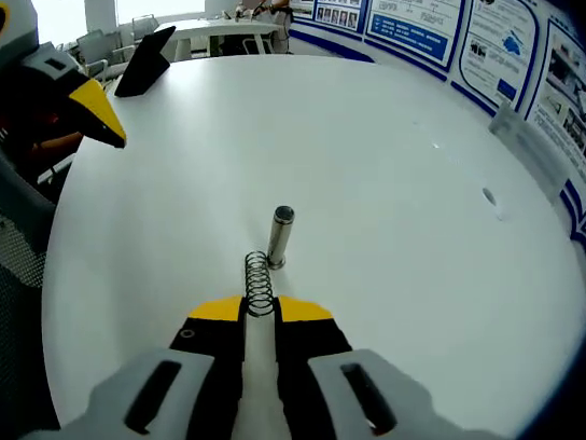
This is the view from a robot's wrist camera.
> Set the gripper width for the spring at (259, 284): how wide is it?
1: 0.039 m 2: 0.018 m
2
